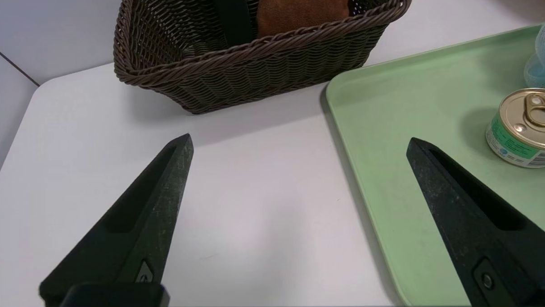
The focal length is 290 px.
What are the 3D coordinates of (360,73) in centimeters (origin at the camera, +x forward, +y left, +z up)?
(34.2, -10.5, 9.5)

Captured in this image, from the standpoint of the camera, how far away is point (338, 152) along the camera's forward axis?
11.98 inches

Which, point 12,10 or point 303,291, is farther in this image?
point 12,10

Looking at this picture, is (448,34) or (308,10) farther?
(448,34)

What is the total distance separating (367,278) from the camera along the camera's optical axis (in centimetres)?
23.5

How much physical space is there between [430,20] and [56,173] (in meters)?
0.527

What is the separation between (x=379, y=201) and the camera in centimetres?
26.5

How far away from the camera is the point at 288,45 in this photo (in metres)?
0.263

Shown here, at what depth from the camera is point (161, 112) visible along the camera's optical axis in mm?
385

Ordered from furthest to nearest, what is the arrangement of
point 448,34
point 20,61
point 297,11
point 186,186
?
point 20,61 → point 448,34 → point 297,11 → point 186,186

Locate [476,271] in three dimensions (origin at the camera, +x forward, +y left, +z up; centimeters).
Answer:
(7.8, -5.6, -3.3)

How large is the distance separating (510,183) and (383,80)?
0.542 feet

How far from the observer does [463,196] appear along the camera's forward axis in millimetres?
84

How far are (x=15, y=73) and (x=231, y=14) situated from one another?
36.3 cm

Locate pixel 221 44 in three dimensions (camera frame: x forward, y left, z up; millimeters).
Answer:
(421, 75, 158)

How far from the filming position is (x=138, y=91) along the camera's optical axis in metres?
0.418

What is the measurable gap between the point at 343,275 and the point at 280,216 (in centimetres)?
7.6

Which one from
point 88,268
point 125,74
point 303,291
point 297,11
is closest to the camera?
point 88,268

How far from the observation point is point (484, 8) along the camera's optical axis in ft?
1.255

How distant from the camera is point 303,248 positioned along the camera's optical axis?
0.257m

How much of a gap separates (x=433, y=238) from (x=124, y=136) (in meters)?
0.364

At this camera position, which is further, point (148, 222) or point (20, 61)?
point (20, 61)

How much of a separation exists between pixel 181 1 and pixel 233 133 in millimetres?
205
